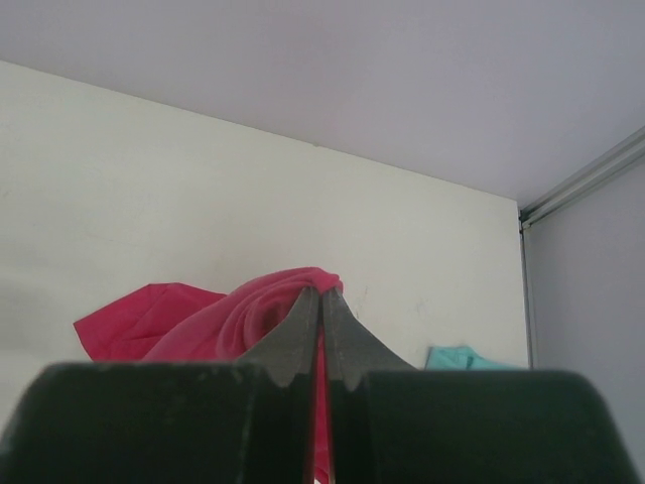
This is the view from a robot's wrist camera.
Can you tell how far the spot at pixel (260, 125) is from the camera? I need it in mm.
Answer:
677 mm.
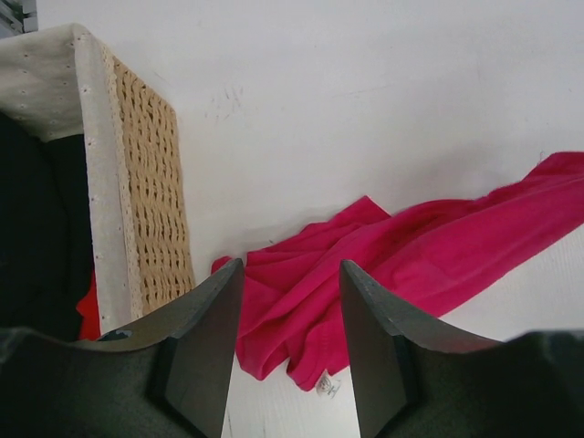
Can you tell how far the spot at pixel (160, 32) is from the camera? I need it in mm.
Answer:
497 mm.
